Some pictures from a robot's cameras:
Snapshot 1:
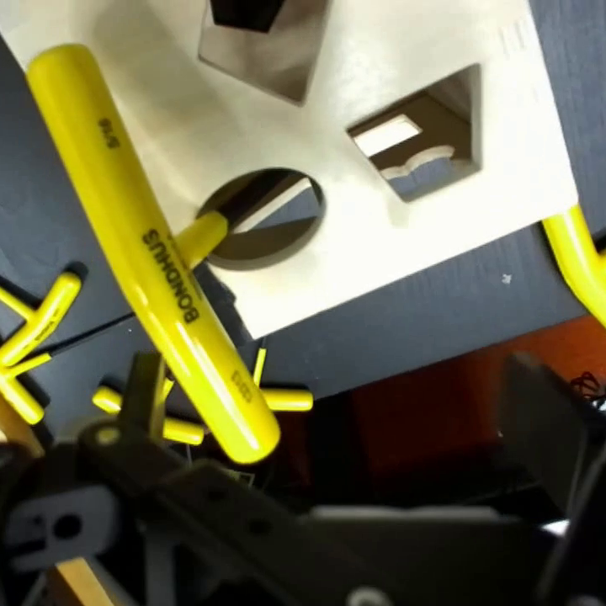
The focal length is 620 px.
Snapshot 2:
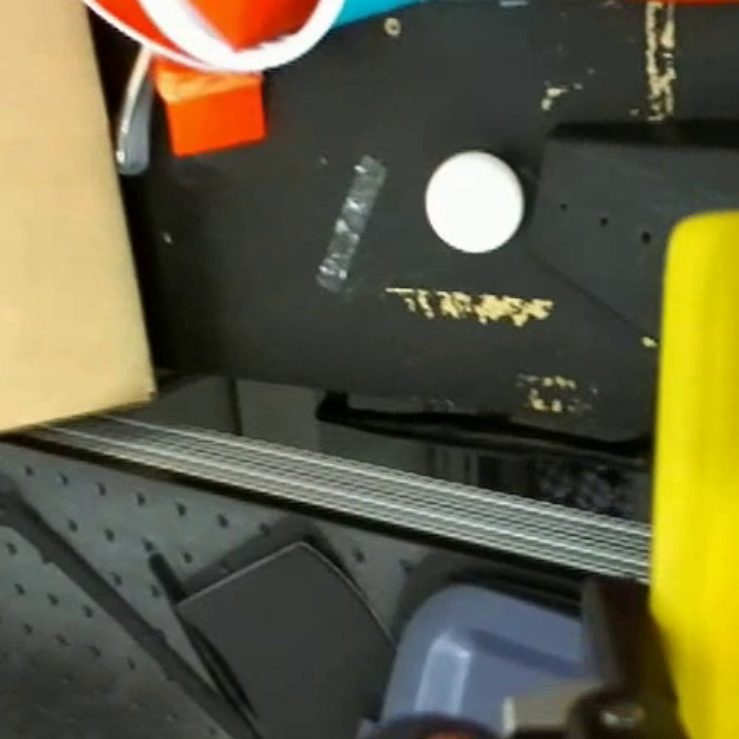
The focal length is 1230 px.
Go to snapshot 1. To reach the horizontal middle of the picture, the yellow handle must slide right.
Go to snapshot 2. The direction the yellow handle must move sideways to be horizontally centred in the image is left.
